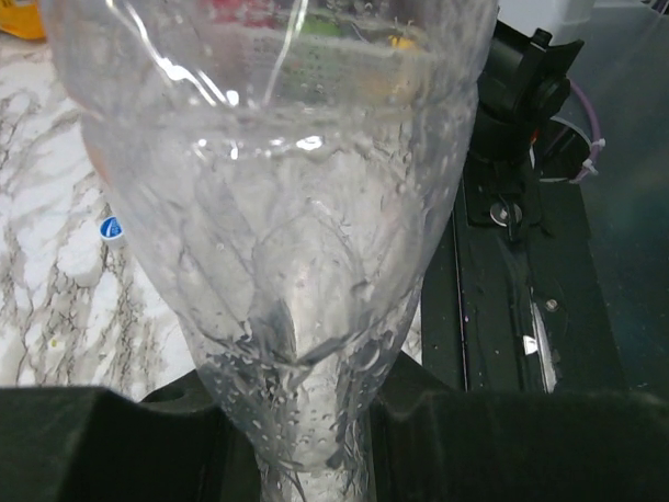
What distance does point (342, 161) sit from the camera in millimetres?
54

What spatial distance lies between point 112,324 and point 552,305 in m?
0.390

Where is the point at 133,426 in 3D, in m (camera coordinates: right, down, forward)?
(-0.020, 0.017, 0.042)

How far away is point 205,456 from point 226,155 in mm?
40

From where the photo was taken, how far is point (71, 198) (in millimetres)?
461

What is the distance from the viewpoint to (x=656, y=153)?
0.451 metres

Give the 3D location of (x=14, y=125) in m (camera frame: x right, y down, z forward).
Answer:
(-0.390, -0.153, 0.525)

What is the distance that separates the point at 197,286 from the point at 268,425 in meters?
0.020

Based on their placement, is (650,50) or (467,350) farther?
(650,50)

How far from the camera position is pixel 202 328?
0.055 metres

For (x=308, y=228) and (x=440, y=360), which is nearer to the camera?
(x=308, y=228)

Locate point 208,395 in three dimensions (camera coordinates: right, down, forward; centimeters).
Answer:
(-2.2, 2.6, 7.5)

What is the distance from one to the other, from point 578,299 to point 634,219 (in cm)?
11.4

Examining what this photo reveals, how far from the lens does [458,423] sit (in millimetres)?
32

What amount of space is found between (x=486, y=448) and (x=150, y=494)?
0.037m

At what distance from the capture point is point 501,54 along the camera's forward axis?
0.342 m

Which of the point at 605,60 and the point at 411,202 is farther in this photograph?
the point at 605,60

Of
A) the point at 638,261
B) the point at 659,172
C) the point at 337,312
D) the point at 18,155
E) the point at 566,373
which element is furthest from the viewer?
the point at 18,155

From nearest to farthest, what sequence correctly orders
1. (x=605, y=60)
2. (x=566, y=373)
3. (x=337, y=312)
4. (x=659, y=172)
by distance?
(x=337, y=312) < (x=566, y=373) < (x=659, y=172) < (x=605, y=60)

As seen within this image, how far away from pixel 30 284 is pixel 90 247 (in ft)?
0.207

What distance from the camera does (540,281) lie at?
1.258 feet

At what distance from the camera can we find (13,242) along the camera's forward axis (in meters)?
0.436

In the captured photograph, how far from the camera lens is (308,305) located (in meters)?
0.051
